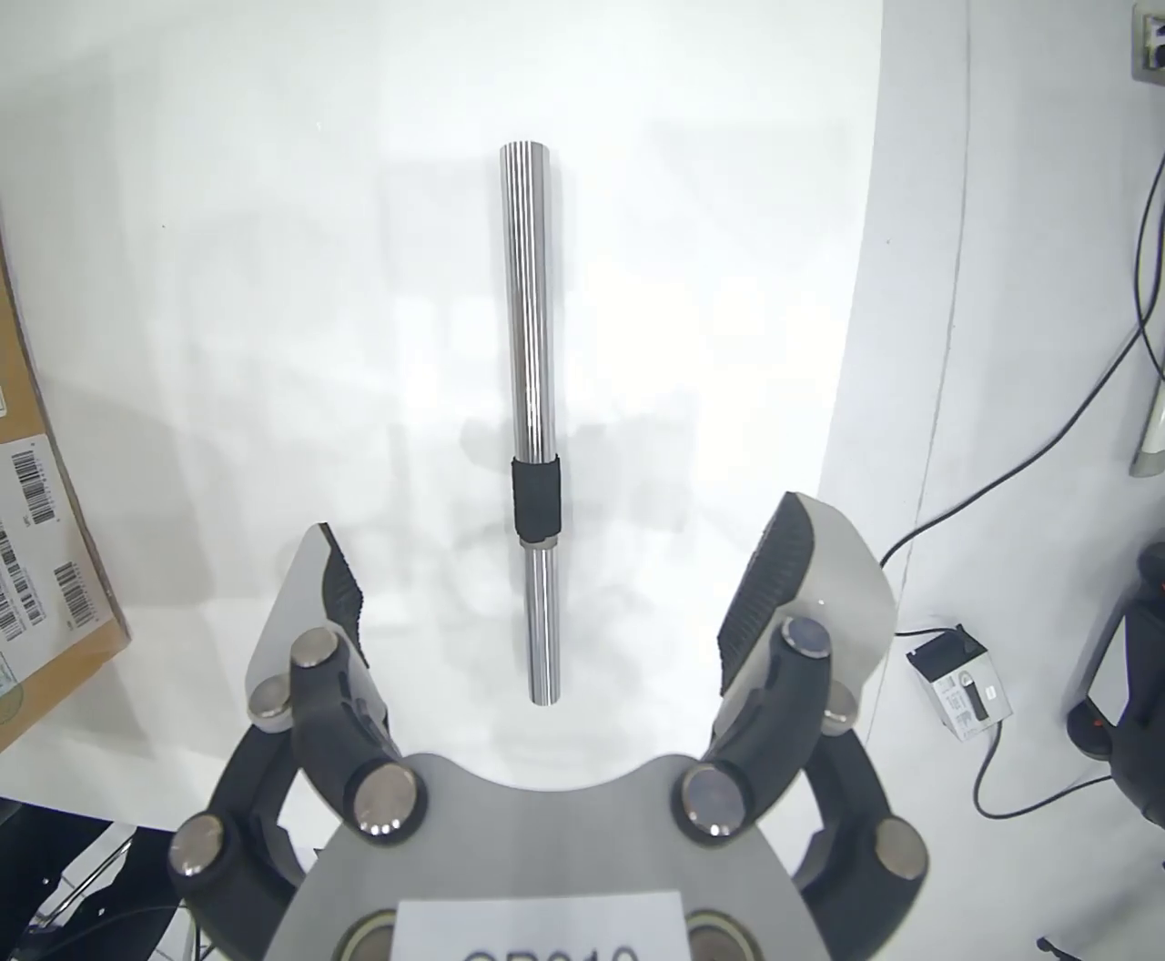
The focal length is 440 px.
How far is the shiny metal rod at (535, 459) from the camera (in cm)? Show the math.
Actual size ≈ 23.3 cm
Opposite edges: (524, 142), (544, 705)
Apparent size = √((544 - 524)² + (705 - 142)²) = 563 px
Distance from the camera = focal length · actual size / apparent size = 440 · 23.3 / 563 = 18.2 cm
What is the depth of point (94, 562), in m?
0.209
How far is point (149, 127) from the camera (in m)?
0.144
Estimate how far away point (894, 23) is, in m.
0.612
